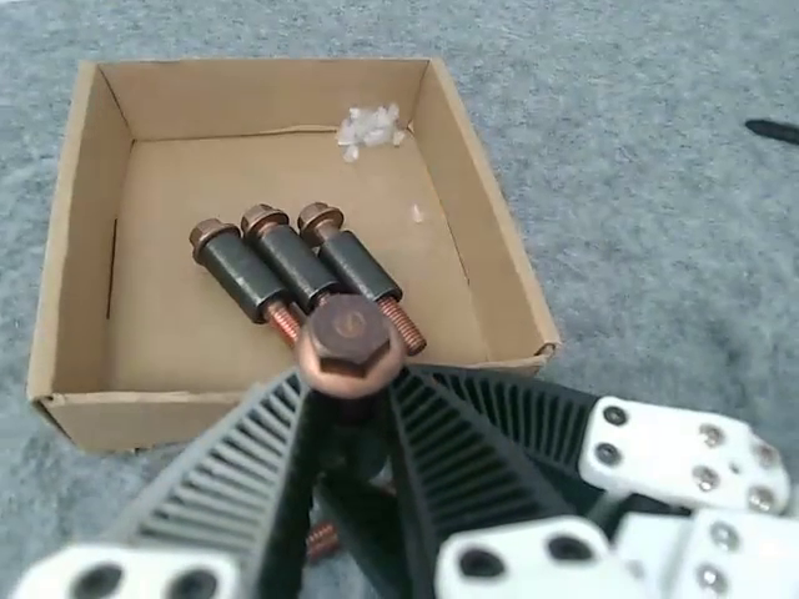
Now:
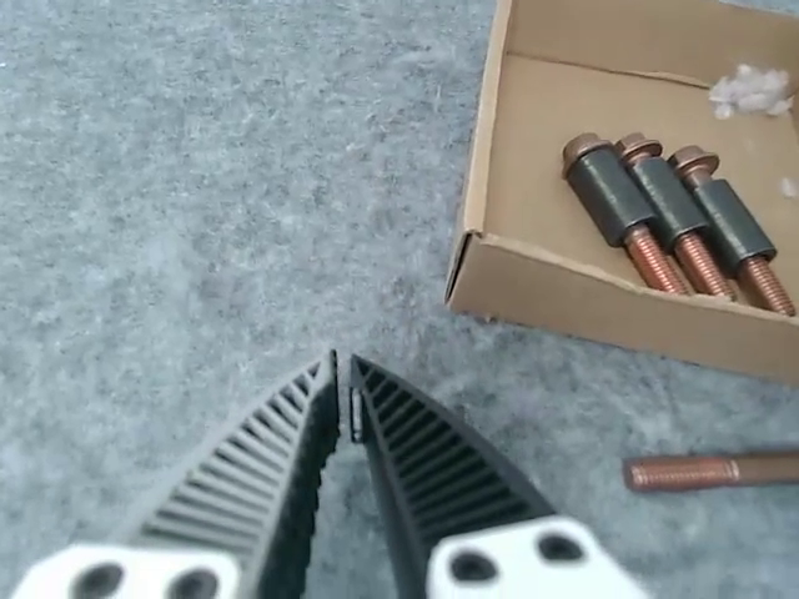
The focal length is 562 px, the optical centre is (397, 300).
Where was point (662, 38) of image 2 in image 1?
[273, 98]
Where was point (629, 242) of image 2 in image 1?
[268, 317]
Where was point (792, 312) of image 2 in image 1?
[422, 343]
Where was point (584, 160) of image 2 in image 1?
[209, 246]
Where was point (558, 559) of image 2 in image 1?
on the gripper
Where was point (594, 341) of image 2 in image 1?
hidden
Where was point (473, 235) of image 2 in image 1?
[42, 400]
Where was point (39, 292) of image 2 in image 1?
out of view
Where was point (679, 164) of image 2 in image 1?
[305, 223]
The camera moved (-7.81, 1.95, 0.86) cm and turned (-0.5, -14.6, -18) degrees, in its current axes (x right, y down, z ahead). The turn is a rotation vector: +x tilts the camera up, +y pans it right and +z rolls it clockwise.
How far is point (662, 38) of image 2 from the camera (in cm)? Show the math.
In image 1: (273, 98)
Lens distortion: small
With the camera's turn undone = (273, 98) rotated by (0.5, 14.6, 18) degrees = (484, 88)
Parallax in x = 484 - 662 = -178 px
Pixels from centre = 484 - 397 = 87 px
Depth = (focal length * move right - pixels from centre * move ahead) / parallax = (562 * (-7.81) - 87 * 0.86) / (-178) = (-4389.22 - 74.82) / (-178) = -4464.04 / (-178) = 25.1 cm
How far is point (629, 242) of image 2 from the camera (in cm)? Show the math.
In image 1: (268, 317)
Lens distortion: small
With the camera's turn undone = (268, 317) rotated by (0.5, 14.6, 18) degrees = (413, 294)
Parallax in x = 413 - 629 = -216 px
Pixels from centre = 413 - 397 = 16 px
Depth = (focal length * move right - pixels from centre * move ahead) / parallax = (562 * (-7.81) - 16 * 0.86) / (-216) = (-4389.22 - 13.76) / (-216) = -4402.98 / (-216) = 20.4 cm
